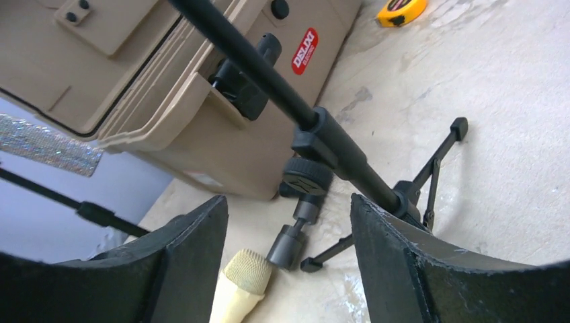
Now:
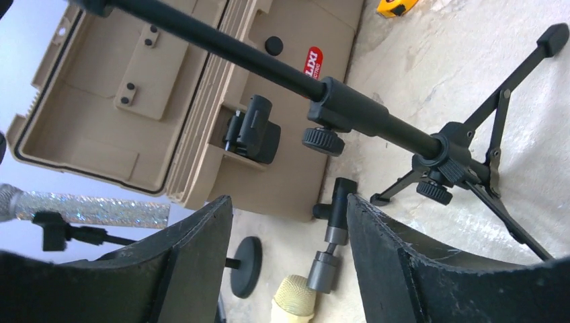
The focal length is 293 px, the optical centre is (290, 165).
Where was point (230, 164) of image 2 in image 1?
[210, 108]
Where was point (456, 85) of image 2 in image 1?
[453, 87]
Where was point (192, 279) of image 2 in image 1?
on the gripper
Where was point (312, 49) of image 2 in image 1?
[310, 30]
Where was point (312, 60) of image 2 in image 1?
[309, 40]
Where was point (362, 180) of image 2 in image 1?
hidden
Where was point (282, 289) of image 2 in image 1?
[236, 262]
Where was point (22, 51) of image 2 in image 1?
out of view
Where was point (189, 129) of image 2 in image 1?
[146, 77]
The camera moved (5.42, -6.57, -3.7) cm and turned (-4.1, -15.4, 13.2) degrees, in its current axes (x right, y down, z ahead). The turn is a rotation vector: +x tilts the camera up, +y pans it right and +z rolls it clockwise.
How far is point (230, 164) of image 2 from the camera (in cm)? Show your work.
Same point in image 1: (210, 108)
Lens distortion: small
Without the rotation = (210, 108) rotated by (4.1, 15.4, -13.2) degrees = (277, 99)
Shift in y = 99 - 164 = -65 px
Pixels from centre = 99 - 165 = -66 px
Depth = (focal length * move down - pixels from centre * move ahead) / shift = (293 * (-6.57) - (-66) * (-3.7)) / (-65) = (-1925.01 - 244.2) / (-65) = -2169.21 / (-65) = 33.4 cm
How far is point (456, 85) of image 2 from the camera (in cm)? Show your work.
Same point in image 1: (453, 87)
Lens distortion: small
Without the rotation = (453, 87) rotated by (4.1, 15.4, -13.2) degrees = (551, -10)
Shift in x = 551 - 456 = 95 px
Pixels from centre = 551 - 290 = 261 px
Depth = (focal length * move right - pixels from centre * move ahead) / shift = (293 * 5.42 - 261 * (-3.7)) / 95 = (1588.06 - (-965.7)) / 95 = 2553.76 / 95 = 26.9 cm
